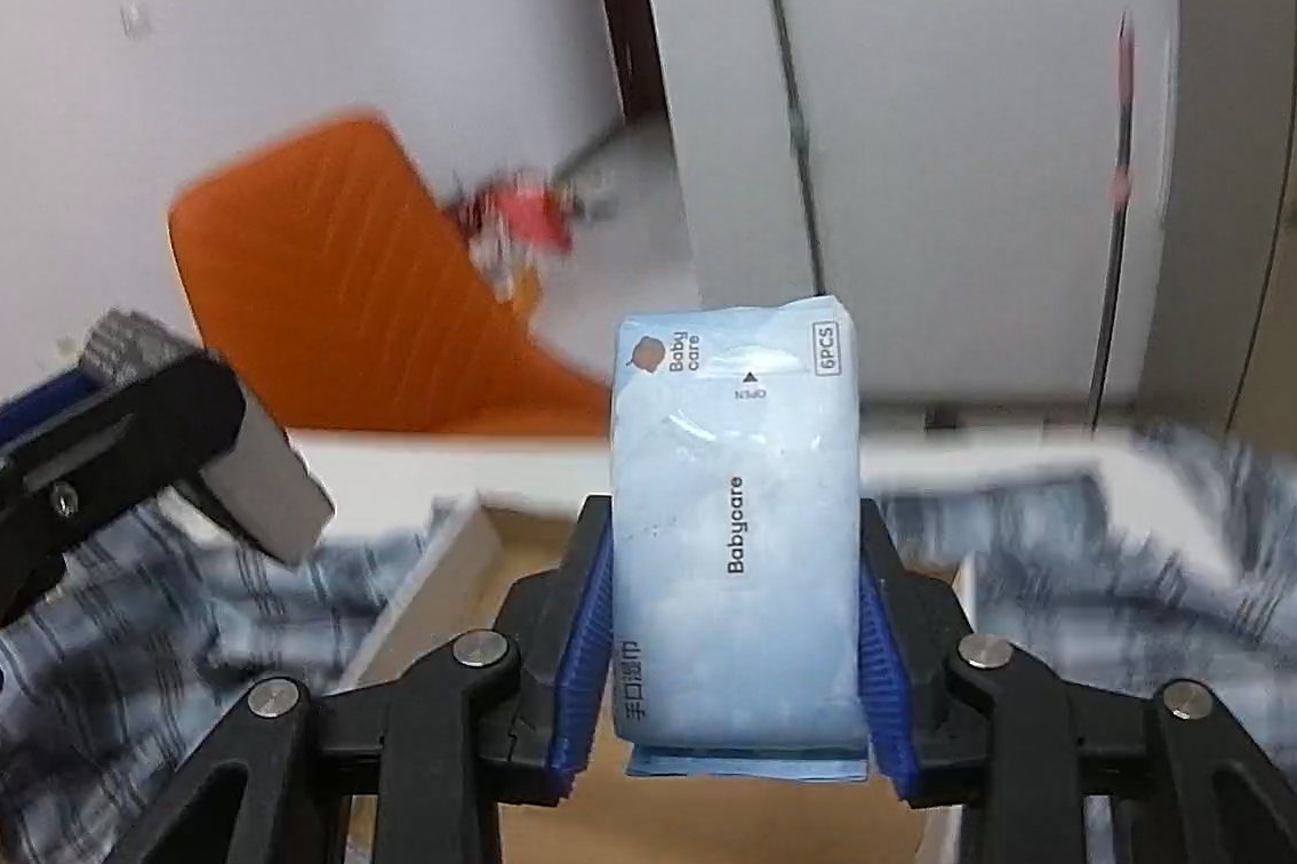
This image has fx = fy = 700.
(1) Suppose the planner flips the frame vertically. Which side, right or left, holds the blue plaid cloth @ (154, 632)?
[A] left [B] right
Solution: A
(2) To move the blue plaid cloth @ (154, 632) farther from the frame's centre, would a left or right pan of the camera help?
[A] right [B] left
Solution: A
